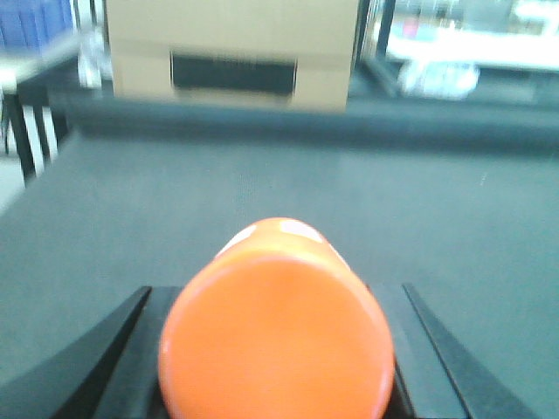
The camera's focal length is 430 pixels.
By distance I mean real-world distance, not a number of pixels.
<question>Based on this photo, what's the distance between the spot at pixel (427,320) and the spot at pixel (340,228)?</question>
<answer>56.2cm</answer>
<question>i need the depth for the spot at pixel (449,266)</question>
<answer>58.2cm</answer>
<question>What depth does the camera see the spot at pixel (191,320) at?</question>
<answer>8.1cm</answer>
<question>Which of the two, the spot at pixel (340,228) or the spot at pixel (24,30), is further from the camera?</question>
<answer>The spot at pixel (24,30)</answer>
